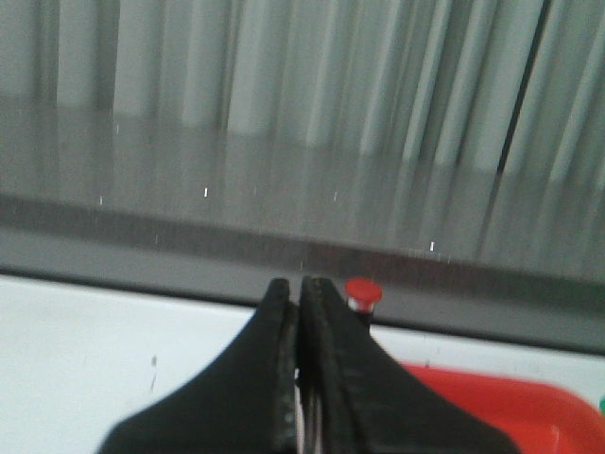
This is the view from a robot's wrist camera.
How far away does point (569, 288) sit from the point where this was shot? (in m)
Around 0.538 m.
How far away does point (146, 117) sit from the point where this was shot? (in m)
Around 1.126 m.
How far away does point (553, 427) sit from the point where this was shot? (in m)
Around 0.419 m.
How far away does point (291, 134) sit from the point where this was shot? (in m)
Around 1.143 m.
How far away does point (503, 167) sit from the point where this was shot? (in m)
Around 1.165 m.
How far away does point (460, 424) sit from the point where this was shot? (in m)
Around 0.061 m.
